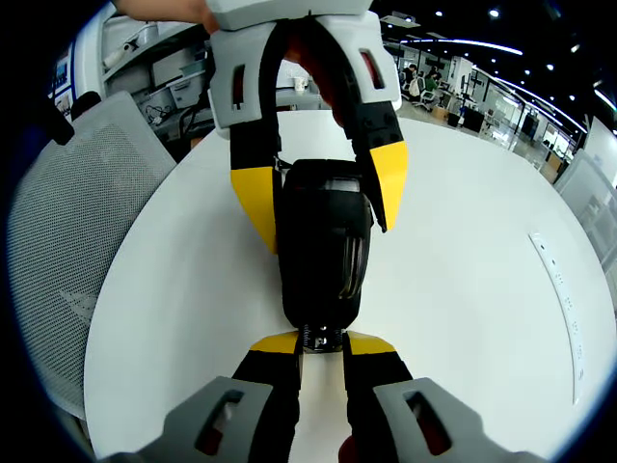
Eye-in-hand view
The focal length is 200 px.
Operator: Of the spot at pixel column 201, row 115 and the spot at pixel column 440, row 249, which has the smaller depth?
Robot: spot at pixel column 440, row 249
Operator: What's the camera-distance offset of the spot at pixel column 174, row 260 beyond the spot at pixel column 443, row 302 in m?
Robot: 0.024
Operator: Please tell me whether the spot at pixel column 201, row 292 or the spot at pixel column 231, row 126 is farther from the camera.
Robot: spot at pixel column 201, row 292
